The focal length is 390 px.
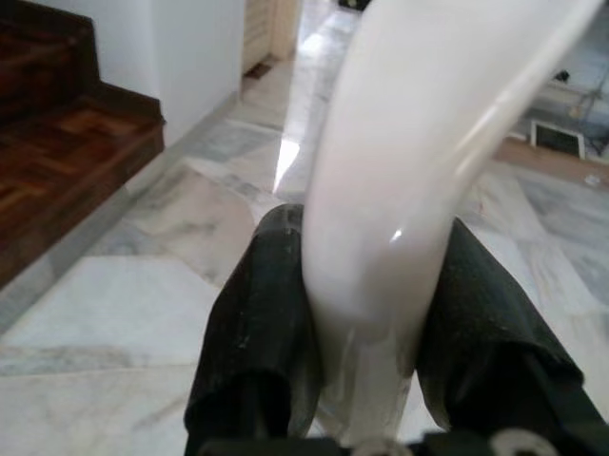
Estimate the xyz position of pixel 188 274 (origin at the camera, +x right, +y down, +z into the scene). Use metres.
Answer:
(-0.291, 0.129, 0.968)

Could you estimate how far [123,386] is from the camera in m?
0.770

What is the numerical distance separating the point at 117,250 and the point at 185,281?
0.206m

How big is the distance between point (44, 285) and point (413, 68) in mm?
1011

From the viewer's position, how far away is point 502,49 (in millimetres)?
83

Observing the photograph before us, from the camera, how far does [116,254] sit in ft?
3.221

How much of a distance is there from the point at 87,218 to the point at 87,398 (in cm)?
41.8

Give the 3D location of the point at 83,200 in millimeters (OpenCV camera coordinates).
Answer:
(-524, -52, 910)

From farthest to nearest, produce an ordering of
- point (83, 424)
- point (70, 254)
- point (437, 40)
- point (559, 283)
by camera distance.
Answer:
point (559, 283) > point (70, 254) > point (83, 424) > point (437, 40)

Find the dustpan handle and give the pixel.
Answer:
[419,161]

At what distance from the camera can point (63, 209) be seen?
2.811ft

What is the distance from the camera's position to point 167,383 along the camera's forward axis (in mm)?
783

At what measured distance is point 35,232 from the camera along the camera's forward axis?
2.656 ft

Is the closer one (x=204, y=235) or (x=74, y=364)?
(x=74, y=364)

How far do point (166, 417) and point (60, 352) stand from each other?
26.9cm

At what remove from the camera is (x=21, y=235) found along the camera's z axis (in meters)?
0.783

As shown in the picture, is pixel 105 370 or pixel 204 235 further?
pixel 204 235

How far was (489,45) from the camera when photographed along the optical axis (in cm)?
8.4
